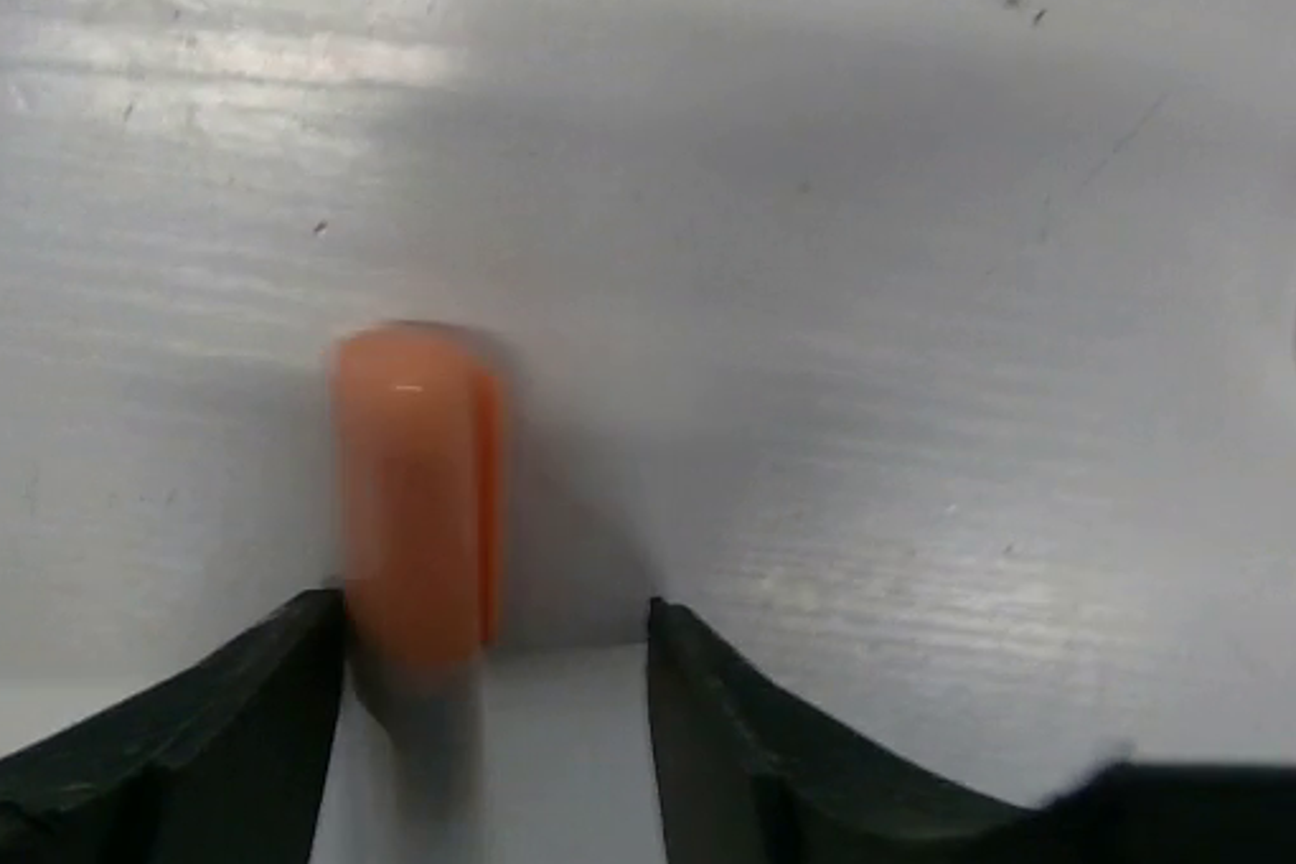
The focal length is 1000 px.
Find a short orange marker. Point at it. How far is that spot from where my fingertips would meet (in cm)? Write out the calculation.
Where the fingertips would meet: pixel (487, 619), depth ≈ 14.9 cm
Short orange marker: pixel (418, 397), depth ≈ 13.1 cm
Ahead = object depth - fingertip depth = 13.1 - 14.9 = -1.8 cm
Right of the fingertips ≈ -0.8 cm
Down from the fingertips ≈ -3.1 cm
Distance = √(ahead² + right² + down²) = √((-1.8)² + (-0.8)² + (-3.1)²) = 3.7 cm
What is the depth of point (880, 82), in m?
0.13
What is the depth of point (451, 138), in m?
0.13
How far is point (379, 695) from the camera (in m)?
0.15
